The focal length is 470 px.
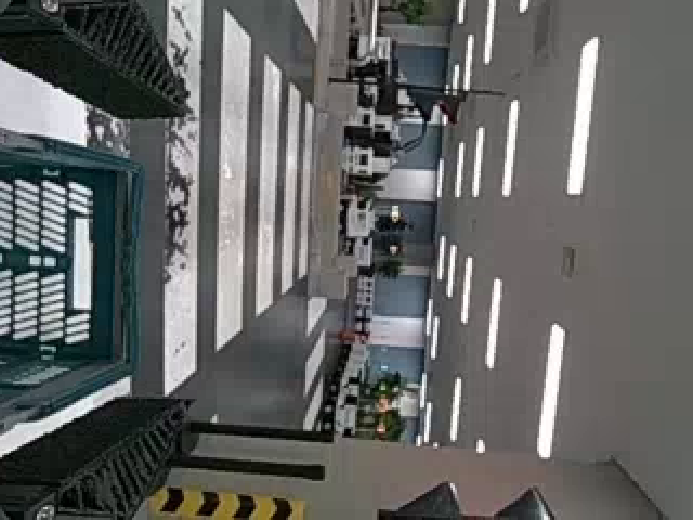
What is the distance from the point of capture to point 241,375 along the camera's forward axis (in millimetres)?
3881

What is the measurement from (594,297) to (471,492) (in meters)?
1.78

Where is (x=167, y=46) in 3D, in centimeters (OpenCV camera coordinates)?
(-86.5, -103.8, 229.1)

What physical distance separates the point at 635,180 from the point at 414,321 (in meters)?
10.91

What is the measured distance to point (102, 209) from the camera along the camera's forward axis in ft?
1.47

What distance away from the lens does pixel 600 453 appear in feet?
10.38

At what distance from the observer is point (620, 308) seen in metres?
3.06

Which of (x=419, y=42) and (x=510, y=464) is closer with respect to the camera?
(x=510, y=464)

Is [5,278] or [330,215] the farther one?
[330,215]

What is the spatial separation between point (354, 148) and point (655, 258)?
6.96 m

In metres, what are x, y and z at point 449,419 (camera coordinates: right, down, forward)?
(2.028, 3.130, 9.159)

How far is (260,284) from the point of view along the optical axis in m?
4.27

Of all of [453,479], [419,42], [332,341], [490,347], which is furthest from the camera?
[419,42]

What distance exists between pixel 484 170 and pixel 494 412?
3.93m

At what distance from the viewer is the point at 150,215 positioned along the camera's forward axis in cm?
226.5

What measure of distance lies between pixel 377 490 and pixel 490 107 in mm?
6640

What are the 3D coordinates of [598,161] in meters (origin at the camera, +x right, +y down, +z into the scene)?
(1.953, -0.764, 3.546)

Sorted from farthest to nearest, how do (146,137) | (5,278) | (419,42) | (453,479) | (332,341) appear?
(419,42) > (332,341) > (453,479) > (146,137) > (5,278)

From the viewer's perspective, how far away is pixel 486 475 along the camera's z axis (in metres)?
2.79

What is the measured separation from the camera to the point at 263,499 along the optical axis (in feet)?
7.94

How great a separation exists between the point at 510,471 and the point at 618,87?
2768 millimetres

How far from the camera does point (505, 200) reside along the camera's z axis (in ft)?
20.94

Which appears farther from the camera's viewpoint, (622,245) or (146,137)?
(622,245)
